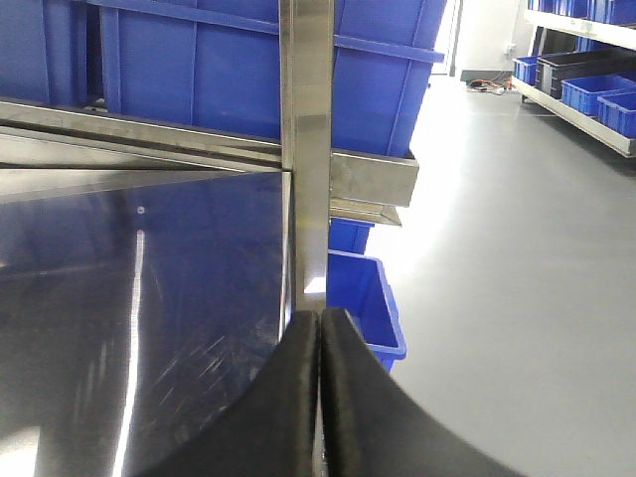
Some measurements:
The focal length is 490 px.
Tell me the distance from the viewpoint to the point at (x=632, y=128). approximately 279.1 cm
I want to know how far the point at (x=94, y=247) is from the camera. approximately 45.8 cm
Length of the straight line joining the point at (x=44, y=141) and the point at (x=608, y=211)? approximately 250.6 cm
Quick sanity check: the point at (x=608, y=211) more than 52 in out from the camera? yes
